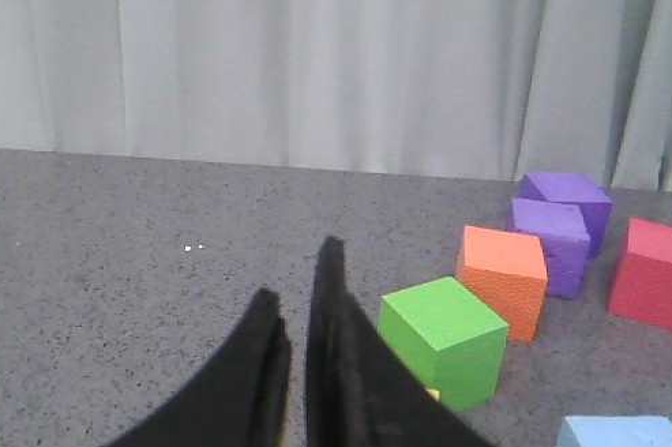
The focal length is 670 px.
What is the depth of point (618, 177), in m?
0.761
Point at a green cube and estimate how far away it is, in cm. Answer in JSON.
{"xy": [442, 331], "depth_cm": 42.7}
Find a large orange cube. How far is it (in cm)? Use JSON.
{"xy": [499, 265], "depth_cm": 50.1}
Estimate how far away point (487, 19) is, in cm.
68.7
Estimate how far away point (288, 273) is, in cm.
58.2
